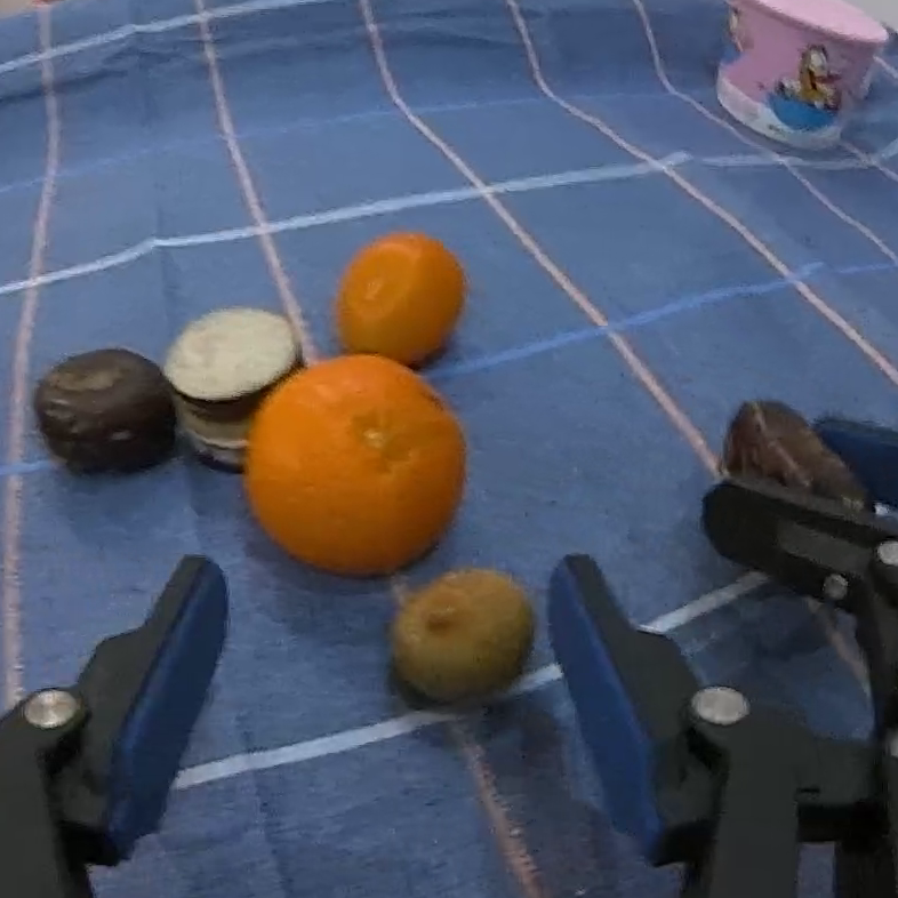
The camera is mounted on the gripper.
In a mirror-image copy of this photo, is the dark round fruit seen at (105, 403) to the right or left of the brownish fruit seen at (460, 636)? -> right
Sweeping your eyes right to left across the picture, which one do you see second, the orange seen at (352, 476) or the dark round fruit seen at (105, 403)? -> the dark round fruit
